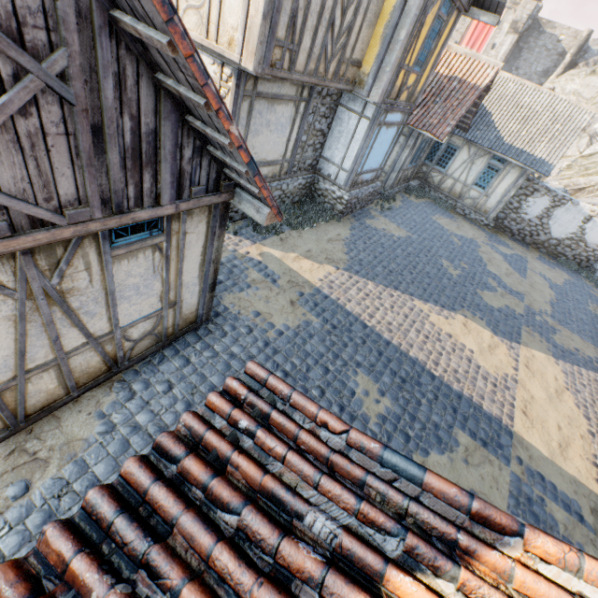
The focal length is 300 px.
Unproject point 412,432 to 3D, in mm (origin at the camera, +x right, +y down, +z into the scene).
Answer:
(2265, 2656, 5965)

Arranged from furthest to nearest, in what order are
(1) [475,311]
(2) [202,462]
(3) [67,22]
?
(1) [475,311]
(3) [67,22]
(2) [202,462]

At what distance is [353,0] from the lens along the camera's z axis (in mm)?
7102

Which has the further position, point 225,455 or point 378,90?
point 378,90

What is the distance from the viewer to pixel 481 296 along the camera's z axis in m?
11.0

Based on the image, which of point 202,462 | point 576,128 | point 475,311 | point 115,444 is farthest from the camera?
point 576,128

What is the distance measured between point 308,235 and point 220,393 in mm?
8710

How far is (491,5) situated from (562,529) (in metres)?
14.7

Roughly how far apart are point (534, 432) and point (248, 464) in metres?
8.22

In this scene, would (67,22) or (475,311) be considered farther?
(475,311)

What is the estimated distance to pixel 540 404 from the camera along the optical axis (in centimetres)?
778

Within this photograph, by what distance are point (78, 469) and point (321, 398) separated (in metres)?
3.88

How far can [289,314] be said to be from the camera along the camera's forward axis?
7238 mm

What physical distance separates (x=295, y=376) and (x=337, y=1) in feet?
27.4

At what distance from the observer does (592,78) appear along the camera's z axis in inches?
1326

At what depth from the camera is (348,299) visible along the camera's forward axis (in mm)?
8398

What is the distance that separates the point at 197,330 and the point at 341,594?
5.42 m

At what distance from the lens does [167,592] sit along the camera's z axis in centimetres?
118

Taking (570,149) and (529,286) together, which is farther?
(570,149)

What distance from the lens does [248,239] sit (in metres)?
8.95

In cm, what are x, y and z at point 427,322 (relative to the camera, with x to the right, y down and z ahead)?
(377, 70, 878)

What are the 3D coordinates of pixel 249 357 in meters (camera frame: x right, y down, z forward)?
(-0.99, 1.18, 6.02)

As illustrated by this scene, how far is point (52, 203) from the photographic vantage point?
2.48m
